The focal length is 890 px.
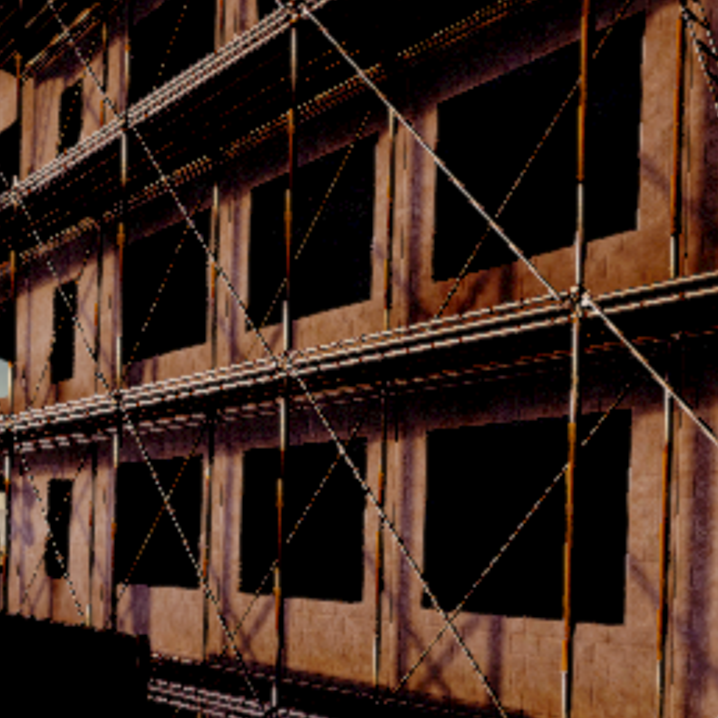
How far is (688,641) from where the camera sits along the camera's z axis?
781cm

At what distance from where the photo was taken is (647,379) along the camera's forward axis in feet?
28.8

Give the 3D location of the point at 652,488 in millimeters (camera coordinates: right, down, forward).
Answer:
(2896, 1291, 8472)

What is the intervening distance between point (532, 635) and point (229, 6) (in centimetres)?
1147

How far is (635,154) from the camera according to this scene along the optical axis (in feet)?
45.4

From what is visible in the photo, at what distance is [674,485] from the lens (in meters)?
8.29

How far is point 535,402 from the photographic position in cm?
980

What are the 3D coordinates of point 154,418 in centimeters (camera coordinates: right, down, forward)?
(-335, 115, 1543)

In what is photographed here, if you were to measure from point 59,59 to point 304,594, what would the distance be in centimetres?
1225

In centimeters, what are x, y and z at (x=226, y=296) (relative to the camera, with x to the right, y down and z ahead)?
(-202, -80, 1495)

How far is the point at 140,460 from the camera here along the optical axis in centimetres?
1637

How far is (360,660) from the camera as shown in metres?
11.2

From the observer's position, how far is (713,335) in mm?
8091

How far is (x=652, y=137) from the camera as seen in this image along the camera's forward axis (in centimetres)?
934

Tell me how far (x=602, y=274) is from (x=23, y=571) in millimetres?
15172
